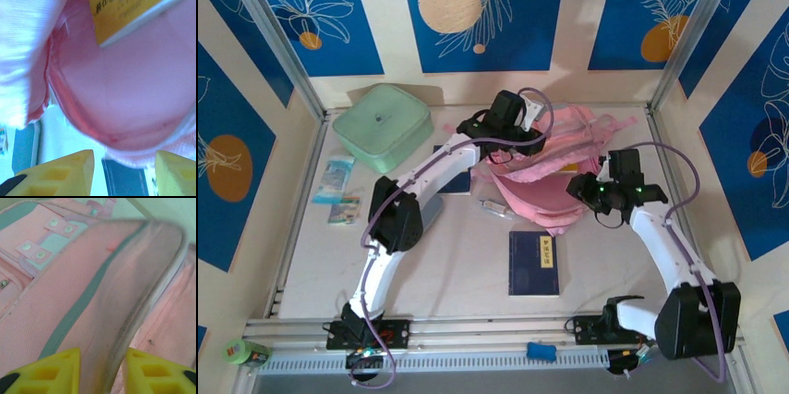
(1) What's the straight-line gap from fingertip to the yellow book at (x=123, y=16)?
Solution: 19.3 cm
